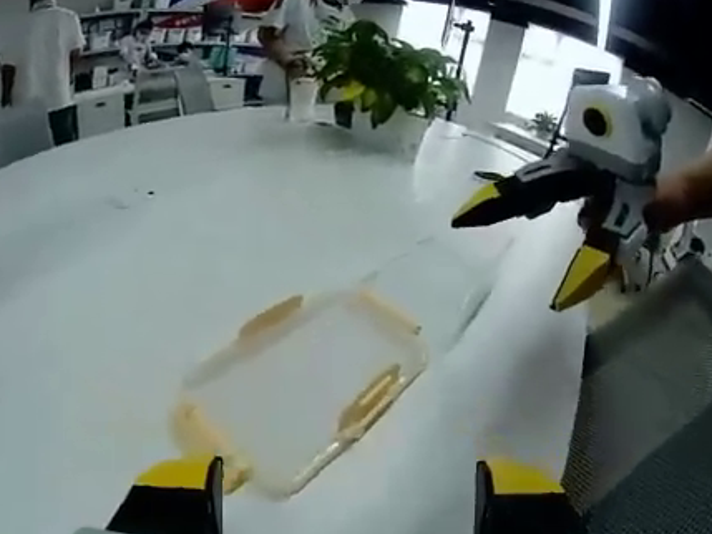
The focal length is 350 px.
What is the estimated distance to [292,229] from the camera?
16.73 inches

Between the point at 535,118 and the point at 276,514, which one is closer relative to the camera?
the point at 276,514

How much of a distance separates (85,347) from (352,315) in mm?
235

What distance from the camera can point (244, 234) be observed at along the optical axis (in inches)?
15.67

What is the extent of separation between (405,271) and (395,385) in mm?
167

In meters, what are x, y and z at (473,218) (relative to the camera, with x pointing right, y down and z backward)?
(0.092, -0.040, -0.265)

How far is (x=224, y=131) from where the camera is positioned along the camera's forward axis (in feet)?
2.730

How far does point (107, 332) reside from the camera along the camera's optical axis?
0.773 ft

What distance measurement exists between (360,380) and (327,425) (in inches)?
1.85

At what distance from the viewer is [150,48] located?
3765mm

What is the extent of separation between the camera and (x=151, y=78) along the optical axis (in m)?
2.288

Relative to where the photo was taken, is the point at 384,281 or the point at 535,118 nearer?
the point at 384,281

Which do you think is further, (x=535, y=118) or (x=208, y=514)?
(x=535, y=118)

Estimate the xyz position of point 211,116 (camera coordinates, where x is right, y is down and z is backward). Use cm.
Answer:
(-45.7, -49.1, -99.1)

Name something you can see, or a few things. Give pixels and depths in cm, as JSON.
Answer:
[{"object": "white tabletop", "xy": [75, 304], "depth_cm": 25.1}]

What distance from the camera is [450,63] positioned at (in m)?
0.741

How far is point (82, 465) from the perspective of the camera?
0.141 meters

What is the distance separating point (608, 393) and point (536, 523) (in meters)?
0.325
